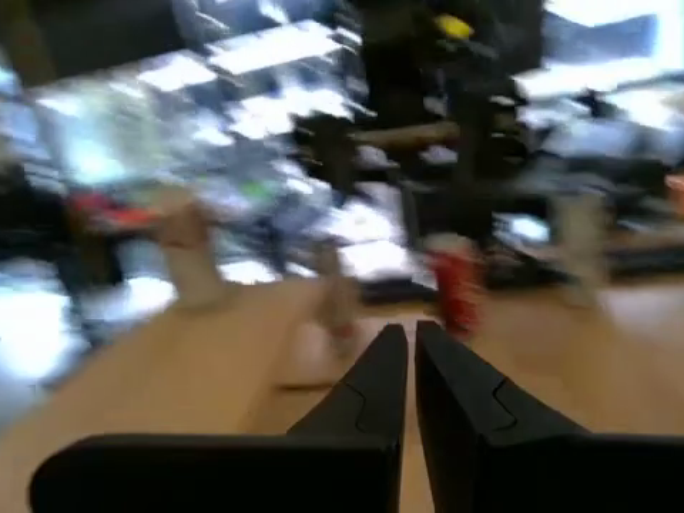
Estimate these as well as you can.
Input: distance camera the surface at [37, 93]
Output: 328.0 centimetres
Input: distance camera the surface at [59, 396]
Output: 36.8 centimetres
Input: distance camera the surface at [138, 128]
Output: 340.7 centimetres
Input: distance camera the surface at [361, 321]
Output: 69.8 centimetres
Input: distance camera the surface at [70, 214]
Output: 216.5 centimetres
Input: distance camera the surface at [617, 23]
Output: 289.4 centimetres
